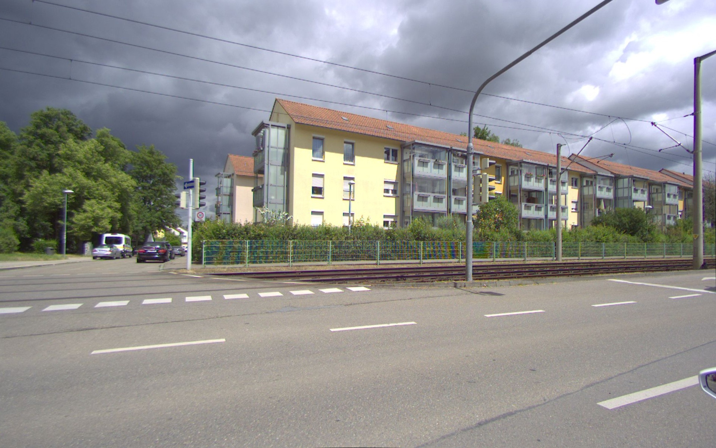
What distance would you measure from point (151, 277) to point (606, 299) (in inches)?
484

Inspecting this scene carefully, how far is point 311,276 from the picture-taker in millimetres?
12979

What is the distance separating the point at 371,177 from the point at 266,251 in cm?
1337

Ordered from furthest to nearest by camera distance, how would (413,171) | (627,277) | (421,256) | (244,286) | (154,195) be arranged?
(154,195) → (413,171) → (421,256) → (627,277) → (244,286)

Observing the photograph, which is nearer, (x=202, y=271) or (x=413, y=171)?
(x=202, y=271)

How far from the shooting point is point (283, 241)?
18.0 m

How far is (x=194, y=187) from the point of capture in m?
13.9

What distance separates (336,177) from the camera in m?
27.4

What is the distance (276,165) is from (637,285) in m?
21.7

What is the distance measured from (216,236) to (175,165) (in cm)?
5755

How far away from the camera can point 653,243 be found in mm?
28153

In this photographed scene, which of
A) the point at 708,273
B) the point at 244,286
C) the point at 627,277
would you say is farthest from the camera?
the point at 708,273

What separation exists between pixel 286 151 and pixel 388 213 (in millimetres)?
9284

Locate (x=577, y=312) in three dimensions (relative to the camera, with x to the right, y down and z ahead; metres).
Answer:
(4.23, 1.60, 7.16)

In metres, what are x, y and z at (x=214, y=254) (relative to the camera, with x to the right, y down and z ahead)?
(-5.77, 1.04, 14.46)

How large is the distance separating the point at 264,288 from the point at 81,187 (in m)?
45.2

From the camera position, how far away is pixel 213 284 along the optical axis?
9322mm

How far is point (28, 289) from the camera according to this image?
336 inches

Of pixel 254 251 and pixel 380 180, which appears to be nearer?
pixel 254 251

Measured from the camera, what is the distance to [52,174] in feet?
138

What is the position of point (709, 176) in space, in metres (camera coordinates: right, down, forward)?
(40.32, -5.63, 42.50)

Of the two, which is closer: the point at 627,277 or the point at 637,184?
the point at 627,277

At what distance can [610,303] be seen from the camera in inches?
317
